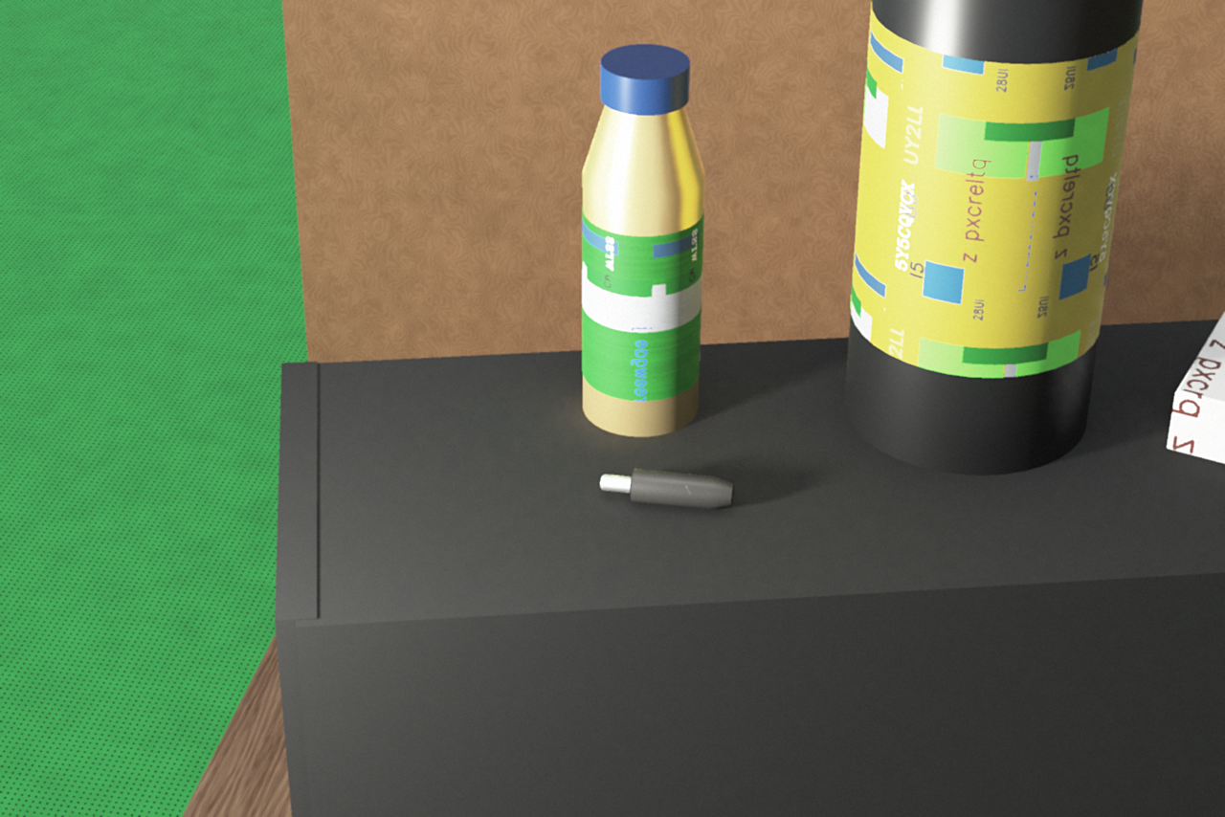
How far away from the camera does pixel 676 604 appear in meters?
0.753

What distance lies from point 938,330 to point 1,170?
3.490 meters

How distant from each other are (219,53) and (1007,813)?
3876 millimetres

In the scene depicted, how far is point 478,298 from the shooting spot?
169.8cm

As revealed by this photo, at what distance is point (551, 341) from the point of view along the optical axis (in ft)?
5.597

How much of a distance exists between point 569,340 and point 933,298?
0.926 m

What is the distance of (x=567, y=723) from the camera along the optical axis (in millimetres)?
774

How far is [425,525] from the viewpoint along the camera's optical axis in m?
0.790

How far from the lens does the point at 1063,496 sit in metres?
0.807

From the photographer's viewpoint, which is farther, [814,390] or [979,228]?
[814,390]

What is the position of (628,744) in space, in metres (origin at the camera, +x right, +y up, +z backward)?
(0.005, -0.112, -0.782)

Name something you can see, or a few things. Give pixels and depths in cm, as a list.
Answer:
- plug [672, 489]: 79.4 cm

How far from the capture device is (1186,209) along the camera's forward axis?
5.118 ft

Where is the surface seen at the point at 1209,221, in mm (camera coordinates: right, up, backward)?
(398, 125, -1562)

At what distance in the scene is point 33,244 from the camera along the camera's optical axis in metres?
3.827

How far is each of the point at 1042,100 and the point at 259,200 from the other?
10.880ft

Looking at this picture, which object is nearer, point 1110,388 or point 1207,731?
point 1207,731

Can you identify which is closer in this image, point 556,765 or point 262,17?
point 556,765
